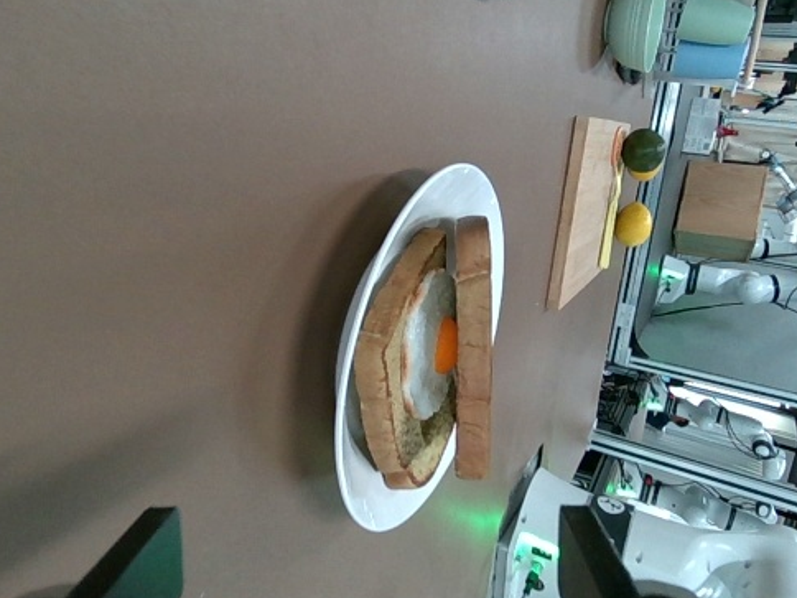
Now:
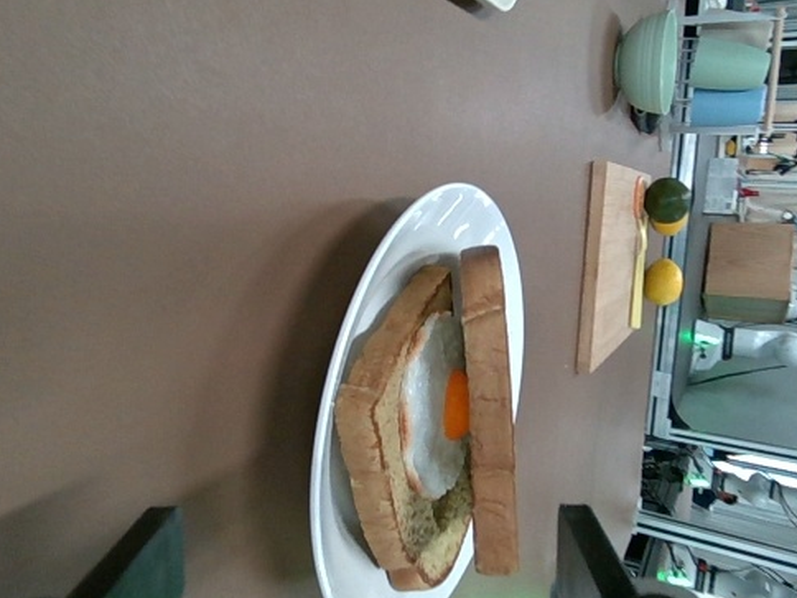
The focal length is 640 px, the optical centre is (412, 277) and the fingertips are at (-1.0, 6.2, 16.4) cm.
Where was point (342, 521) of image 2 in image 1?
[351, 435]
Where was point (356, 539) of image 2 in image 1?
[360, 449]
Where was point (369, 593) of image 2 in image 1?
[370, 490]
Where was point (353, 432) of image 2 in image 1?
[366, 368]
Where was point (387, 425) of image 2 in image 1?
[392, 363]
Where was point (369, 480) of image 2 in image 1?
[376, 404]
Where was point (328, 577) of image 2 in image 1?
[345, 475]
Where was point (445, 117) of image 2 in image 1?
[447, 95]
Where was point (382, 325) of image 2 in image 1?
[389, 280]
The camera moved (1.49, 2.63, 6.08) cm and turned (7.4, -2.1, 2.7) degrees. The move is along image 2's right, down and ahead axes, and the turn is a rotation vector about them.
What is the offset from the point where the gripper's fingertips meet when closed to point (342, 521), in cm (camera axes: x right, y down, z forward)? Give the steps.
Same point in image 1: (351, 435)
Lens distortion: small
With the camera's turn undone = (351, 435) rotated by (-7.4, 2.1, -2.7) degrees = (382, 528)
Shift in x = 382 - 342 = 40 px
Pixels from centre = 382 - 412 = -30 px
Depth = (focal length * move right - pixels from centre * move ahead) / shift = (640 * 1.49 - (-30) * 6.08) / 40 = (953.6 - (-182.4)) / 40 = 1136 / 40 = 28.4 cm
Right of the camera = (x - centre x) * depth / focal length = (342 - 412) * 28.4 / 640 = -3.1 cm
Down from the camera = (y - centre y) * depth / focal length = (521 - 277) * 28.4 / 640 = 10.8 cm
From the fingertips = (right, down, depth) - fingertips = (-3.1, 10.8, 28.4) - (-1.0, 6.2, 16.4) = (-2.1, 4.6, 12.0) cm
If I closed now, would that point be between the fingertips? no
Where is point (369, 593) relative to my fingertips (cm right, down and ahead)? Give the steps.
Same point in image 1: (370, 490)
Lens distortion: small
With the camera's turn undone = (370, 490) rotated by (-7.4, 2.1, -2.7) degrees = (405, 587)
Shift in x = 405 - 369 = 36 px
Pixels from centre = 405 - 412 = -7 px
Depth = (focal length * move right - pixels from centre * move ahead) / shift = (640 * 1.49 - (-7) * 6.08) / 36 = (953.6 - (-42.56)) / 36 = 996.16 / 36 = 27.7 cm
Right of the camera = (x - centre x) * depth / focal length = (369 - 412) * 27.7 / 640 = -1.9 cm
Down from the camera = (y - centre y) * depth / focal length = (593 - 277) * 27.7 / 640 = 13.7 cm
From the fingertips = (right, down, depth) - fingertips = (-1.9, 13.7, 27.7) - (-1.0, 6.2, 16.4) = (-0.9, 7.5, 11.3) cm
If I closed now, would that point be between the fingertips? no
